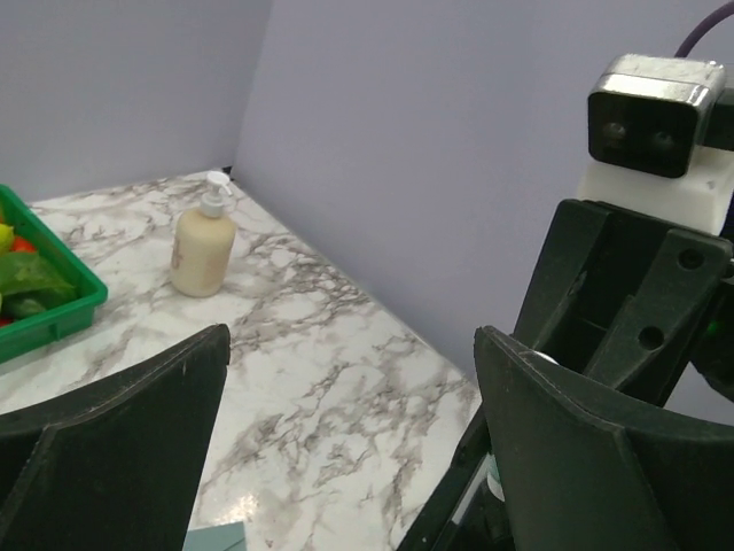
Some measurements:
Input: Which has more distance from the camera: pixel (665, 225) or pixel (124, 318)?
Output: pixel (124, 318)
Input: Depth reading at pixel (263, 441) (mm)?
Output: about 539 millimeters
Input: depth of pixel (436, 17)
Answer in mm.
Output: about 645 millimeters
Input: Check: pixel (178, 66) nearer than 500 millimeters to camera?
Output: no
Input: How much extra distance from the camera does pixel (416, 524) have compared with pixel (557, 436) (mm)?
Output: about 455 millimeters
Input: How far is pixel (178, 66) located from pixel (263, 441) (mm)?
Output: about 596 millimeters
